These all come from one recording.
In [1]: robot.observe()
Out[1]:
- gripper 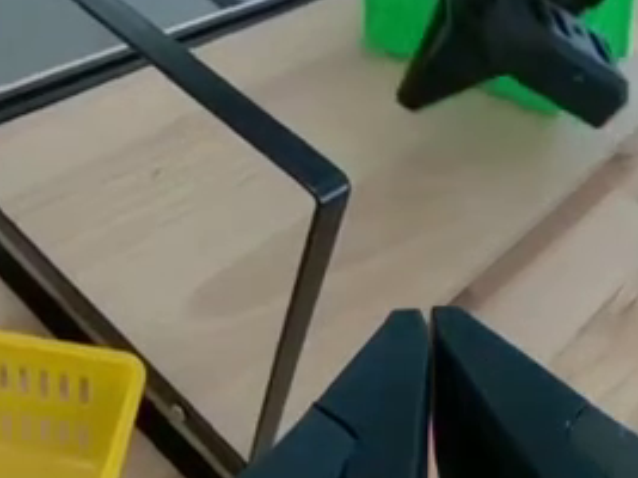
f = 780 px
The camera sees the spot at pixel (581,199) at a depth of 474mm.
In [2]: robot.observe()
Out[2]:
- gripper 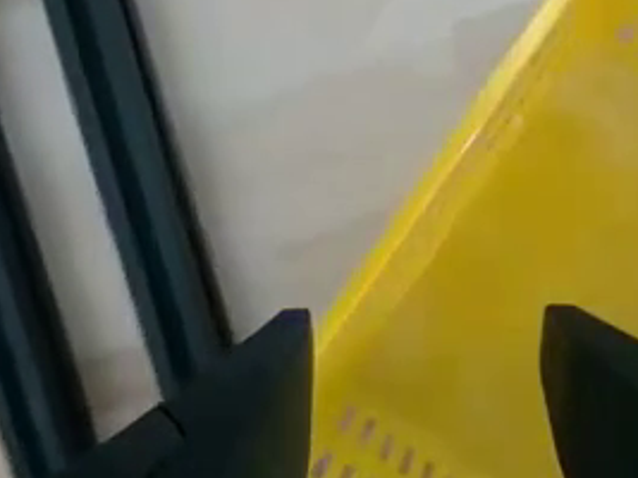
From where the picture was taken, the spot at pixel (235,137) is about 236mm away.
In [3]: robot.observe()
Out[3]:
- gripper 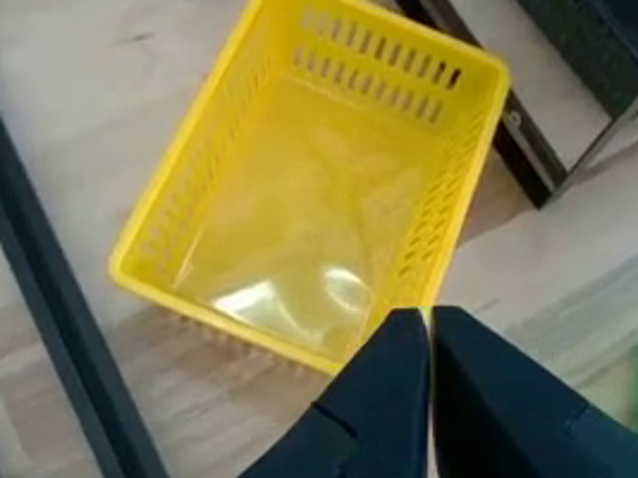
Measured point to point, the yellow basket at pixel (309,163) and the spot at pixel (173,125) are 65mm apart.
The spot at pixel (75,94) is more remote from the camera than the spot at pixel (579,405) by 284mm.
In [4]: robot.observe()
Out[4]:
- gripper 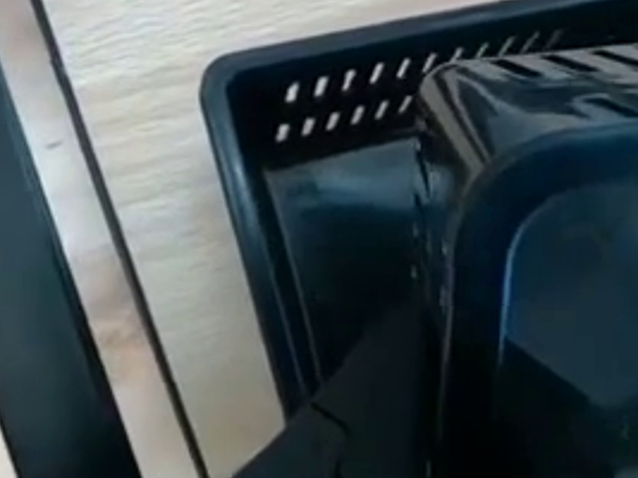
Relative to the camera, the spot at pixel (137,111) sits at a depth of 231mm.
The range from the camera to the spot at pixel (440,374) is 83mm.
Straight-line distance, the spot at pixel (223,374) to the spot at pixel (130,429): 40mm.
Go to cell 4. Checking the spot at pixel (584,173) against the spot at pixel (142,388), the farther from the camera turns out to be the spot at pixel (142,388).
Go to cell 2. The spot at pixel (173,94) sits 238mm from the camera.
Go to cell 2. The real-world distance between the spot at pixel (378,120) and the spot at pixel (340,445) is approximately 93mm.
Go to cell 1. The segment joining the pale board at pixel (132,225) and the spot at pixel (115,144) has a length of 52mm.
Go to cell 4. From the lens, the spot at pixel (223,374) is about 231mm away.
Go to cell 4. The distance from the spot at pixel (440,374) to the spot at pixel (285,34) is 177mm.
